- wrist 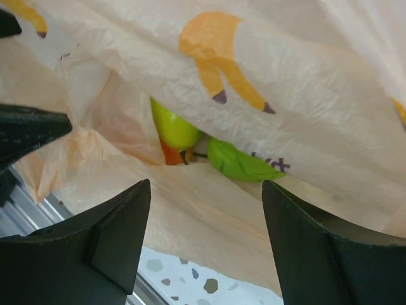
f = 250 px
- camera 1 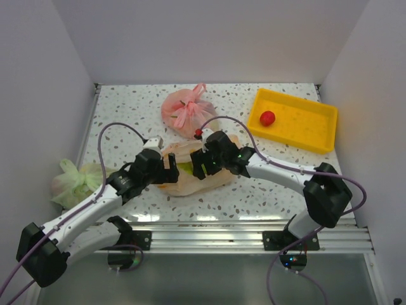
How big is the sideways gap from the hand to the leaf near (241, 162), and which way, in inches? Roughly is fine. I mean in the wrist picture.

right 1 in

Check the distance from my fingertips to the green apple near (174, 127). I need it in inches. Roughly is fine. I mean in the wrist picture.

2 in

